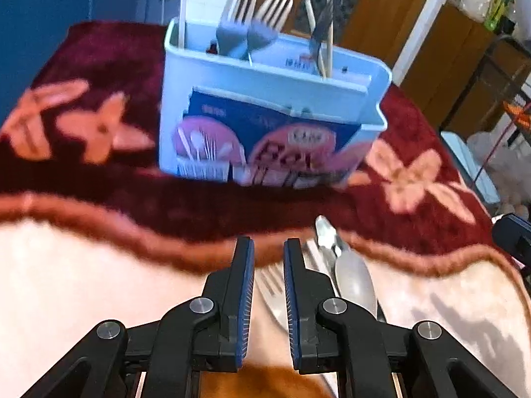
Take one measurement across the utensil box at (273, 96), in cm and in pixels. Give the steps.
Actual size ≈ 12.7 cm
Edge pixels: (262, 185), (282, 34)
Apparent size = √((282 - 262)² + (185 - 34)²) = 152 px
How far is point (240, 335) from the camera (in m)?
0.07
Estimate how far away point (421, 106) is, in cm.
113.8
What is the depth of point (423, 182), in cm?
35.7
